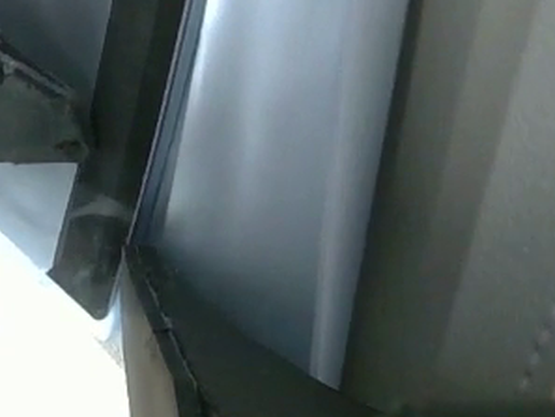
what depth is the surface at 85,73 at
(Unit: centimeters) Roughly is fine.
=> 15 cm
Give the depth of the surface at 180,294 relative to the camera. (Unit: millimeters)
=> 116 mm
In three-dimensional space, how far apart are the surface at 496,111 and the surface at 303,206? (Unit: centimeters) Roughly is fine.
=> 3 cm
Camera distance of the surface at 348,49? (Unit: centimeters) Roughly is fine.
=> 11 cm
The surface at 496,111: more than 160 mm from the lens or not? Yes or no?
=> no
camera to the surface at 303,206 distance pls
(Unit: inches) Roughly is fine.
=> 5 in
